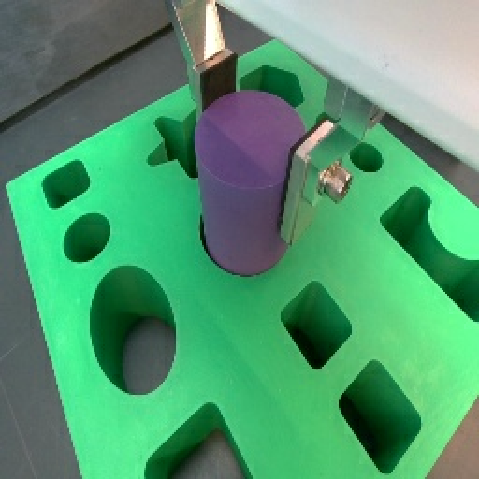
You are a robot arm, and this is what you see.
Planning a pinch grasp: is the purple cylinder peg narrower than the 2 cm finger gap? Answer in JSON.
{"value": false}
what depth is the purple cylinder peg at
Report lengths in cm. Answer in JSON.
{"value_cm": 12.7}
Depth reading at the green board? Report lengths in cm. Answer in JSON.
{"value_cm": 13.6}
